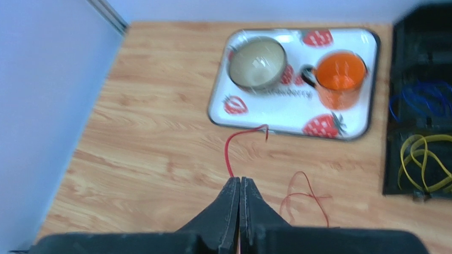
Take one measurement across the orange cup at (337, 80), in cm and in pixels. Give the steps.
Actual size ≈ 11.2 cm
Endpoints: (326, 56), (350, 106)
Apparent size = √((350 − 326)² + (106 − 56)²) = 55 px
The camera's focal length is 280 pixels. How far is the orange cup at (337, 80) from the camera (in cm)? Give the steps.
Depth = focal length × actual size ÷ apparent size = 280 × 11.2 ÷ 55 = 57.0 cm
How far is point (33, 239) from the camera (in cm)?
76.8
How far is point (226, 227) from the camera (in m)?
0.081
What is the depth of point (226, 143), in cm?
62.7
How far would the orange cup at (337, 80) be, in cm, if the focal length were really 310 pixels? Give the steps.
Depth = focal length × actual size ÷ apparent size = 310 × 11.2 ÷ 55 = 63.1 cm
